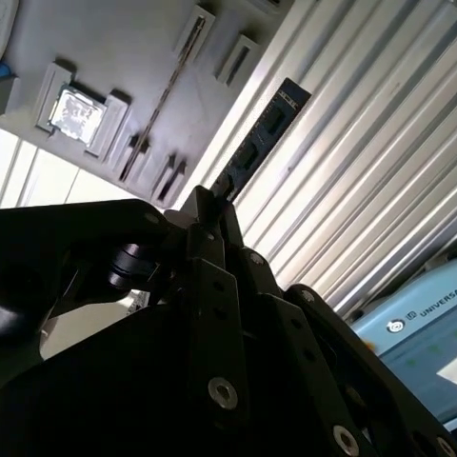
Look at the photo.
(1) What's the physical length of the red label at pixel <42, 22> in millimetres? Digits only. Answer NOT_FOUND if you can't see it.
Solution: NOT_FOUND
